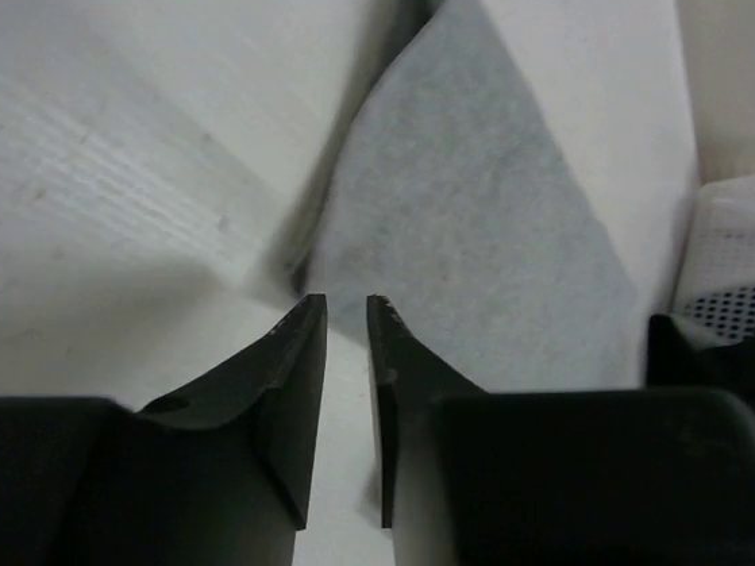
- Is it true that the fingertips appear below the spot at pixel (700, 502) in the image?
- No.
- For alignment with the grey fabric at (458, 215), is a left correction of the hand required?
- No.
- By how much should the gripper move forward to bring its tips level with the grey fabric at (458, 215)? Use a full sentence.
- The forward offset of the grey fabric at (458, 215) from the gripper's fingertips along the gripper's pointing direction is 9 centimeters.
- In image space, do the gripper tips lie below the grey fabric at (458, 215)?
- Yes.
